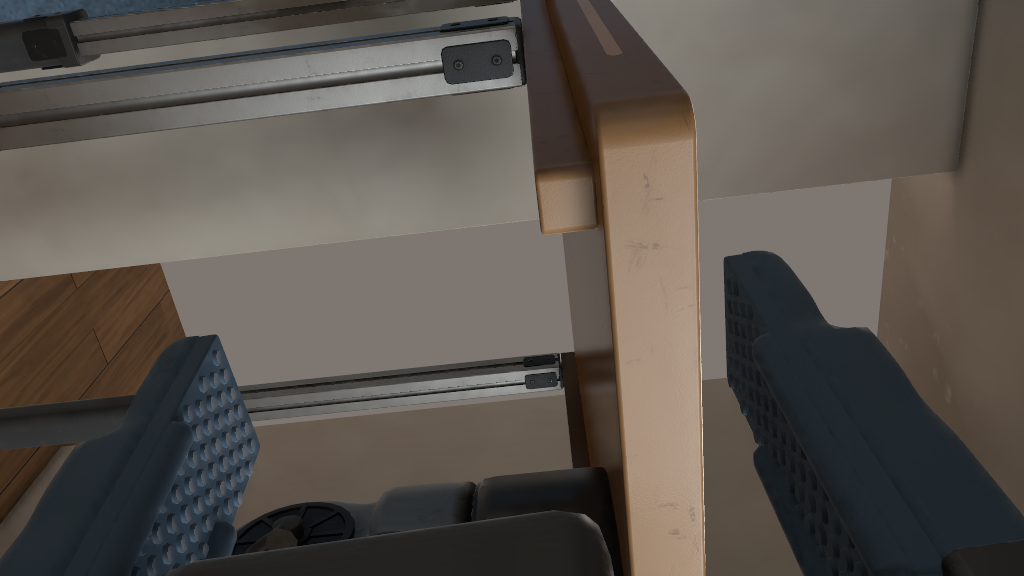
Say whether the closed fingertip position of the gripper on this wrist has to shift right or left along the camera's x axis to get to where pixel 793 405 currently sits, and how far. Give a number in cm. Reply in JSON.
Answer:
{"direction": "right", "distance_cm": 4.5}

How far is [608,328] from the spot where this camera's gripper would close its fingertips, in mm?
136

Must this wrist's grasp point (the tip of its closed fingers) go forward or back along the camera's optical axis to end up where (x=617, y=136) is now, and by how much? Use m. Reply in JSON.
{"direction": "forward", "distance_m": 0.085}

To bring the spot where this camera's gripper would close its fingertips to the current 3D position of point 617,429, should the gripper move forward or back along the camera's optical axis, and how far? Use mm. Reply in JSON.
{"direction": "forward", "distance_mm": 143}

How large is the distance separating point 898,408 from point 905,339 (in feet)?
7.057

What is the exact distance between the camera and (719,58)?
1.587 m

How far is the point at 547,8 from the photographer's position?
0.596 meters

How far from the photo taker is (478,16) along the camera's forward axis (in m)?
1.550

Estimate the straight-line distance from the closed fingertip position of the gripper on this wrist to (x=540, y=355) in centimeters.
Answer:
97.0

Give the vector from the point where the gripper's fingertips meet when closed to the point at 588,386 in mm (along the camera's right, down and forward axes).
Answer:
(66, 63, 471)

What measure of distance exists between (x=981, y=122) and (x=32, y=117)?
1.631m

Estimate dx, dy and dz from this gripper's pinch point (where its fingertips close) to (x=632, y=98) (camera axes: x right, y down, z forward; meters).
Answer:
(0.043, -0.071, 0.090)

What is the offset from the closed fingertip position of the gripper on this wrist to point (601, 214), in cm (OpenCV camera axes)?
(3.5, -3.7, 10.0)

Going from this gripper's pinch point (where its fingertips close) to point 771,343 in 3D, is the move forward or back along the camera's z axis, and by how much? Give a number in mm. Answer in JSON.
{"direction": "back", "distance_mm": 35}

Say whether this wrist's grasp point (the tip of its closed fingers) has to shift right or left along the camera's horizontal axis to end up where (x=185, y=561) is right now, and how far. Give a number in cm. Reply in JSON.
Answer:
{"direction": "left", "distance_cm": 4.5}

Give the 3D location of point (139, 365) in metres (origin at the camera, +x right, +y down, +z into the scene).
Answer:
(-1.319, 0.274, 2.867)

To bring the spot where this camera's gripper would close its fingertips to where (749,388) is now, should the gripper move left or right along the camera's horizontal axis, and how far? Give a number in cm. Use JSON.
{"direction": "right", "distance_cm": 4.8}

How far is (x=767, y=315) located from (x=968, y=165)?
1.774 metres

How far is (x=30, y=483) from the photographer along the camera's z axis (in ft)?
7.301

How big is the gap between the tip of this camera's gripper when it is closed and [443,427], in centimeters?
211.3
